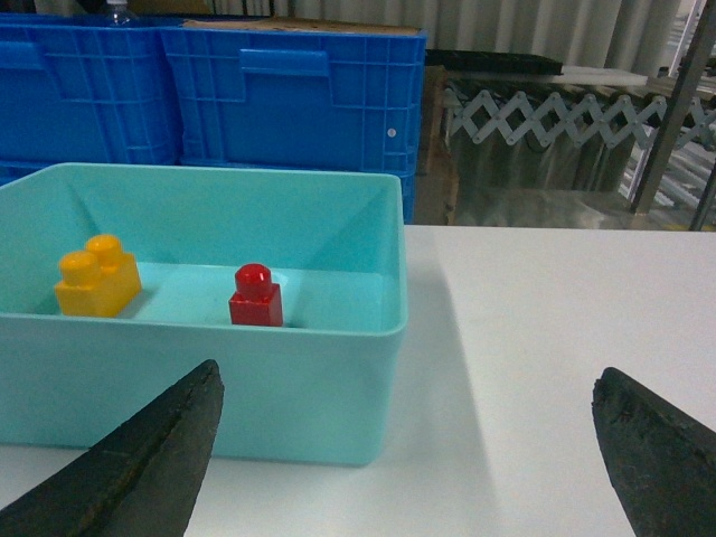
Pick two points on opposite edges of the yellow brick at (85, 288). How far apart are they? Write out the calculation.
Actual size ≈ 6.8 cm
Endpoints: (59, 306), (133, 257)
Size in the image = √((133 - 59)² + (306 - 257)²) = 89 px
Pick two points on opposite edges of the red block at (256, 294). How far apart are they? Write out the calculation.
Actual size ≈ 3.4 cm
Endpoints: (233, 294), (280, 294)
Size in the image = 280 - 233 = 47 px
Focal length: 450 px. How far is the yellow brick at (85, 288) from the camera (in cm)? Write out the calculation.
Depth = focal length × actual size / size in the image = 450 × 6.8 / 89 = 34.4 cm
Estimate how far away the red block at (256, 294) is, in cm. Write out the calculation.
Depth = focal length × actual size / size in the image = 450 × 3.4 / 47 = 32.6 cm
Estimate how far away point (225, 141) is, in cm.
58.2
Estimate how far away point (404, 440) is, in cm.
27.7
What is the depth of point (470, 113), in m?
1.392
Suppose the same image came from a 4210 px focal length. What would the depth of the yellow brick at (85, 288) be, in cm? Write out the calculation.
Depth = focal length × actual size / size in the image = 4210 × 6.8 / 89 = 321.7 cm
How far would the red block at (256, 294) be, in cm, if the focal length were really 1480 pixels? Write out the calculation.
Depth = focal length × actual size / size in the image = 1480 × 3.4 / 47 = 107.1 cm
